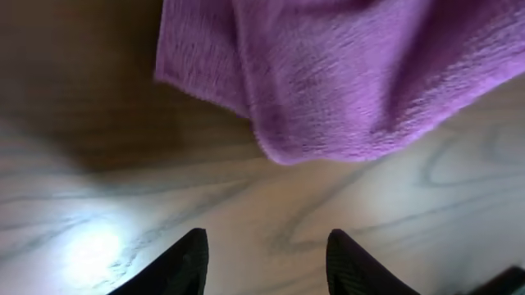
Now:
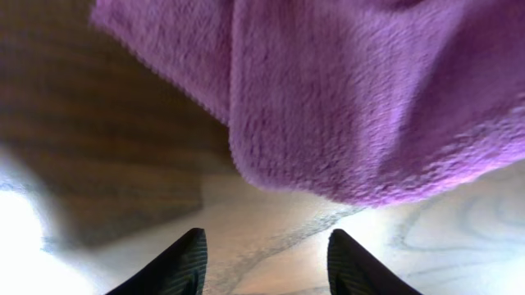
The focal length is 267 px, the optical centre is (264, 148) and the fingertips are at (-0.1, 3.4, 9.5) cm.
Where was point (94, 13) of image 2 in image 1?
[155, 74]
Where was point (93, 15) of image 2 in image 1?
[155, 76]
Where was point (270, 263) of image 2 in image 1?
[313, 216]
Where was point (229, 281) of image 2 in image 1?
[284, 235]
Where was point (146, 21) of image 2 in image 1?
[186, 67]
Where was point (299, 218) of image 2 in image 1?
[329, 177]
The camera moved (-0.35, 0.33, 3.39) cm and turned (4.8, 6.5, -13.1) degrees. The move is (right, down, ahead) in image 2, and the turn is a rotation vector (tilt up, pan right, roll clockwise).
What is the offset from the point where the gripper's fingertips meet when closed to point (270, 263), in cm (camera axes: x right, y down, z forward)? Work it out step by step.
In image 1: (313, 216)
Lens distortion: small
Corrected for the turn = (313, 216) rotated by (-4.8, -6.5, 13.1) degrees = (264, 245)
Disparity in y = 245 - 263 = -18 px
Pixels from centre = 245 - 148 = 97 px
Depth = (focal length × move down - pixels from centre × move ahead) / disparity = (267 × 0.33 - 97 × 3.39) / (-18) = (88.11 - 328.83) / (-18) = -240.72 / (-18) = 13.4 cm
Right of the camera = (x - centre x) × depth / focal length = (270 - 264) × 13.4 / 267 = 0.3 cm
Down from the camera = (y - centre y) × depth / focal length = (263 - 148) × 13.4 / 267 = 5.8 cm
From the fingertips = (right, down, depth) - fingertips = (0.3, 5.8, 13.4) - (-0.1, 3.4, 9.5) = (0.4, 2.4, 3.9) cm
Between the fingers? no
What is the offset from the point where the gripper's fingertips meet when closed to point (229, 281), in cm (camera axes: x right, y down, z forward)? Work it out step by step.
In image 1: (284, 235)
Lens distortion: small
Corrected for the turn = (284, 235) rotated by (-4.8, -6.5, 13.1) degrees = (231, 259)
Disparity in y = 259 - 281 = -22 px
Pixels from centre = 259 - 148 = 111 px
Depth = (focal length × move down - pixels from centre × move ahead) / disparity = (267 × 0.33 - 111 × 3.39) / (-22) = (88.11 - 376.29) / (-22) = -288.18 / (-22) = 13.1 cm
Right of the camera = (x - centre x) × depth / focal length = (229 - 264) × 13.1 / 267 = -1.7 cm
Down from the camera = (y - centre y) × depth / focal length = (281 - 148) × 13.1 / 267 = 6.5 cm
From the fingertips = (right, down, depth) - fingertips = (-1.7, 6.5, 13.1) - (-0.1, 3.4, 9.5) = (-1.6, 3.1, 3.6) cm
Between the fingers? no
